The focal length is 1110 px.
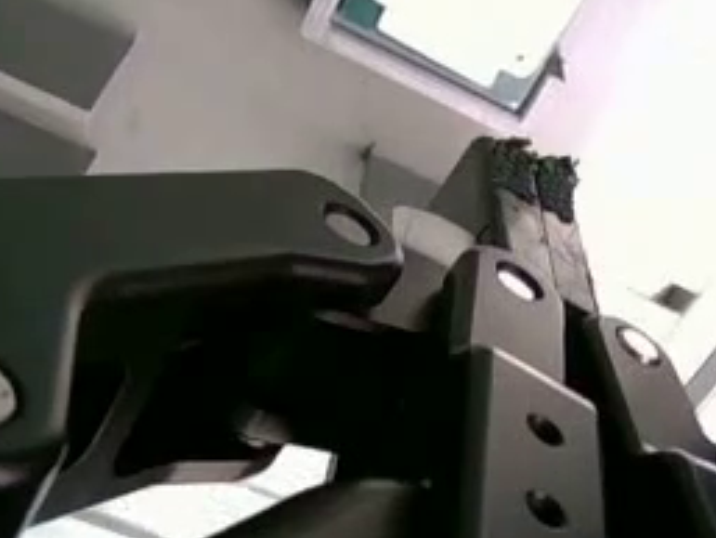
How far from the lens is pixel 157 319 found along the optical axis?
100mm

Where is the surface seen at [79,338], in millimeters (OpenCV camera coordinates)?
(-23, 6, 93)

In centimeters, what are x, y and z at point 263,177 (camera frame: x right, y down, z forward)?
(-1.0, -1.0, 12.1)

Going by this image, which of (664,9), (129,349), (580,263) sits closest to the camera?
(129,349)

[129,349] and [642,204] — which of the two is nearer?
[129,349]

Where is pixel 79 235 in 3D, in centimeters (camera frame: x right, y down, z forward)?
(-2.4, -0.3, 9.7)

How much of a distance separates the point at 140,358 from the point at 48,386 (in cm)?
2.3

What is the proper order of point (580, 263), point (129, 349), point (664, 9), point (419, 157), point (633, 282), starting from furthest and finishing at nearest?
1. point (633, 282)
2. point (419, 157)
3. point (664, 9)
4. point (580, 263)
5. point (129, 349)

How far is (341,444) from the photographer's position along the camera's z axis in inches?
4.60

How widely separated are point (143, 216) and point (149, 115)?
18.0 centimetres

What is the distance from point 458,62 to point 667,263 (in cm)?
8.8

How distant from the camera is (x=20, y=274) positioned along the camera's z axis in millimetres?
88

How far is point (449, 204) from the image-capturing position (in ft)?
0.55

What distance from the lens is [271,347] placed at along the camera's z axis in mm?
114

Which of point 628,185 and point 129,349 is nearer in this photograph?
point 129,349

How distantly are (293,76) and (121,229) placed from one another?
0.17 meters

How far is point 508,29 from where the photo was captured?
0.24m

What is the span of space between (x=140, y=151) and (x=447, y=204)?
135mm

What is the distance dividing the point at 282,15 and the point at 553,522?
0.631ft

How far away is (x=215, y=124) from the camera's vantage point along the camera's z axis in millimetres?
278

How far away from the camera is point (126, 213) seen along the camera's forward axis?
4.07 inches

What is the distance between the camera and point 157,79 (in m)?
0.27
